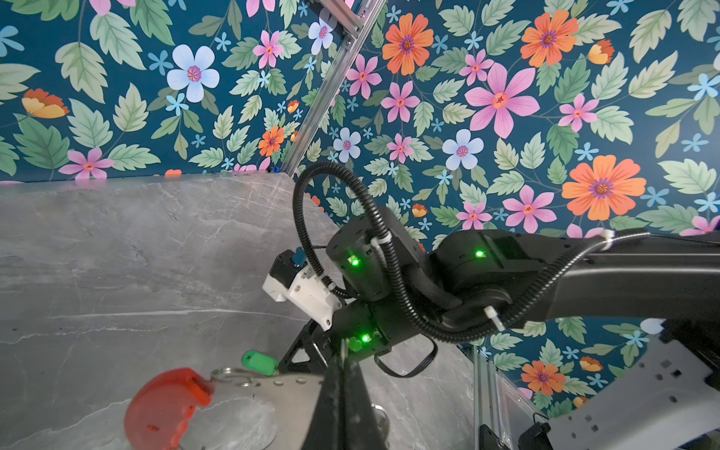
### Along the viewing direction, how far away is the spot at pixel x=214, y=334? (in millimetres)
Depth: 330 mm.

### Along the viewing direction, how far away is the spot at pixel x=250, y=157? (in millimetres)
Depth: 651 mm.

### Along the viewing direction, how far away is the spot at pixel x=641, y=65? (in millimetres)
Depth: 440 mm.

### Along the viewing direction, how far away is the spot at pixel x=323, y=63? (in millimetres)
Depth: 632 mm.

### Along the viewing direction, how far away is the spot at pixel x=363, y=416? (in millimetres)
Depth: 65 mm.

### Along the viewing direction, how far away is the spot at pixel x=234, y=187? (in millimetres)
Depth: 564 mm.

